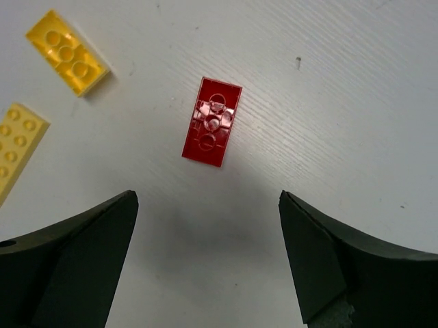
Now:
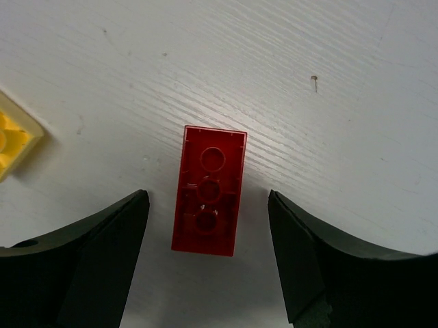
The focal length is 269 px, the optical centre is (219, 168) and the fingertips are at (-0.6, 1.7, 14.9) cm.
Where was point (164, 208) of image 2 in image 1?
[180, 134]
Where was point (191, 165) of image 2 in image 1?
[202, 104]
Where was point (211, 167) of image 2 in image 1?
[215, 107]
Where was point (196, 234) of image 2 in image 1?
[199, 149]
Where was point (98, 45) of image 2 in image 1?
[152, 15]
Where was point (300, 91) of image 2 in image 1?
[286, 67]
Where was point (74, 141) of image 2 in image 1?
[127, 79]
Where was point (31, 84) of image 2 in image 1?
[103, 36]
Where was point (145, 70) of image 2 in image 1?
[181, 37]
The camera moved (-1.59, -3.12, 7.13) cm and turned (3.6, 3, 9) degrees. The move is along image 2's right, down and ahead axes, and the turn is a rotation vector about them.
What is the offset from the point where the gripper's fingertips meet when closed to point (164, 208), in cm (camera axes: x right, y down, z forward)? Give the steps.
Match in image 1: (180, 134)
Lens distortion: small
With the camera's turn undone = (180, 134) rotated by (-3.6, -3, -9) degrees = (162, 158)
Parallax in y = 158 − 208 = -50 px
Pixels from centre = 158 − 168 = -10 px
Depth = (focal length × move down − pixels from centre × move ahead) / parallax = (269 × (-3.12) − (-10) × 7.13) / (-50) = (-839.28 − (-71.3)) / (-50) = -767.98 / (-50) = 15.4 cm
Right of the camera = (x − centre x) × depth / focal length = (164 − 219) × 15.4 / 269 = -3.1 cm
Down from the camera = (y − centre y) × depth / focal length = (208 − 168) × 15.4 / 269 = 2.3 cm
From the fingertips = (right, down, depth) − fingertips = (-3.1, 2.3, 15.4) − (-0.6, 1.7, 14.9) = (-2.5, 0.6, 0.5) cm
Between the fingers? maybe
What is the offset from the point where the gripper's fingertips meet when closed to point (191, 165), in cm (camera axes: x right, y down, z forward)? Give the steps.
Match in image 1: (202, 104)
Lens distortion: small
With the camera's turn undone = (202, 104) rotated by (-3.6, -3, -9) degrees = (180, 126)
Parallax in y = 126 − 165 = -39 px
Pixels from centre = 126 − 168 = -42 px
Depth = (focal length × move down − pixels from centre × move ahead) / parallax = (269 × (-3.12) − (-42) × 7.13) / (-39) = (-839.28 − (-299.46)) / (-39) = -539.82 / (-39) = 13.8 cm
Right of the camera = (x − centre x) × depth / focal length = (191 − 219) × 13.8 / 269 = -1.4 cm
Down from the camera = (y − centre y) × depth / focal length = (165 − 168) × 13.8 / 269 = -0.2 cm
From the fingertips = (right, down, depth) − fingertips = (-1.4, -0.2, 13.8) − (-0.6, 1.7, 14.9) = (-0.8, -1.9, -1.1) cm
Between the fingers? no
